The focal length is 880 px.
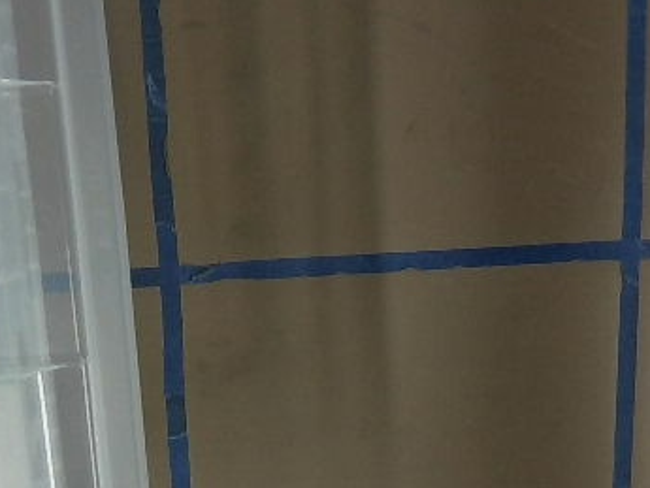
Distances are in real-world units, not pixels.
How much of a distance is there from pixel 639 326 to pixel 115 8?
1.028 ft

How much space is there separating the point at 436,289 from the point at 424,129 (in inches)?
3.20

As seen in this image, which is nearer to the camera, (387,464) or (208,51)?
(208,51)

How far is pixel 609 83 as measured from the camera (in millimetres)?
465

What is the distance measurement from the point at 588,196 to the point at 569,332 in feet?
0.23

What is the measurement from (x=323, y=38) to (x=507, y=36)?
0.09m

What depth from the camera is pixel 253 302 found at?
44.6 centimetres

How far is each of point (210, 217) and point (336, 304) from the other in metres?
0.08

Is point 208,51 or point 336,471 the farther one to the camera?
point 336,471

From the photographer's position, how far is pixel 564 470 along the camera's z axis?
48.3cm

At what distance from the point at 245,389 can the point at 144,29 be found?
7.31 inches

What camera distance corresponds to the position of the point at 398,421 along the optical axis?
1.527ft

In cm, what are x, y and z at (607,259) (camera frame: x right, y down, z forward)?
(14.5, 0.9, 47.5)

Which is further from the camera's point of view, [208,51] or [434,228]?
[434,228]

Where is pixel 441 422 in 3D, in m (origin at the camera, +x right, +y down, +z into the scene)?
(0.062, 0.095, 0.469)

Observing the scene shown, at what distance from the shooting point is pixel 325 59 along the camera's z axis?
44.1 centimetres

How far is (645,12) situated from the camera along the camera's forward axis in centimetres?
46.4

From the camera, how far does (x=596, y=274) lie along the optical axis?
0.47 meters

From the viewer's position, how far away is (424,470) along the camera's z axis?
1.544ft

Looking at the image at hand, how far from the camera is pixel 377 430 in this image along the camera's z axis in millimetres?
464

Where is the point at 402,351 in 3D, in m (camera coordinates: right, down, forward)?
(0.040, 0.056, 0.462)
